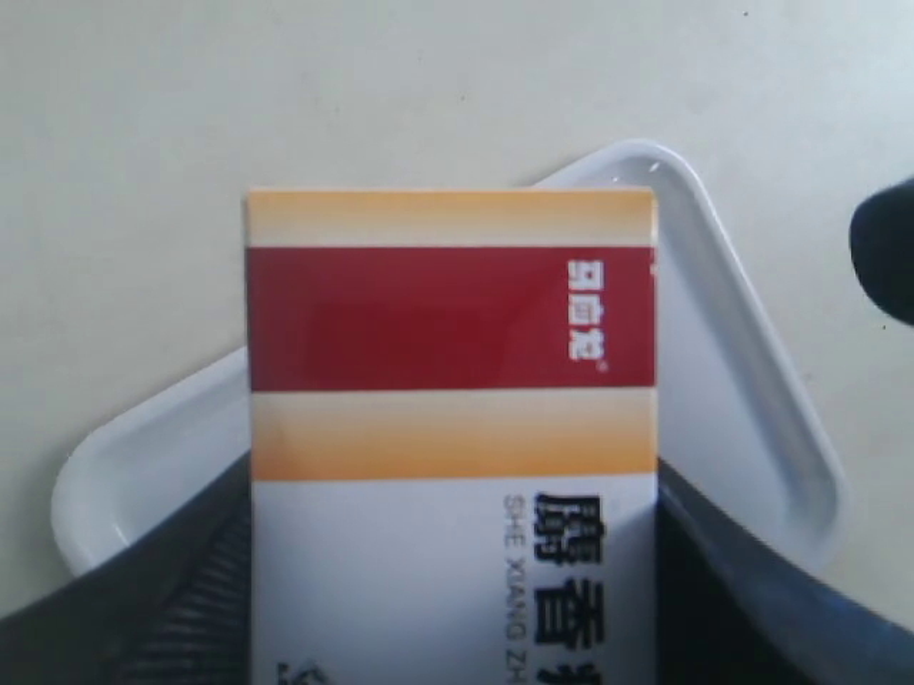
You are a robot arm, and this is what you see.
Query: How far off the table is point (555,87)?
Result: 0 millimetres
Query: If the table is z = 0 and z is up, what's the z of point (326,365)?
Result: 161 millimetres
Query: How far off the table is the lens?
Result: 259 millimetres
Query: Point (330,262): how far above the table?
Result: 160 millimetres
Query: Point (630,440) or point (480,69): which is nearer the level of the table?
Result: point (480,69)
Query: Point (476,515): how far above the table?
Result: 165 millimetres
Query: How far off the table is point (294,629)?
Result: 162 millimetres
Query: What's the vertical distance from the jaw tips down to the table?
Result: 143 millimetres
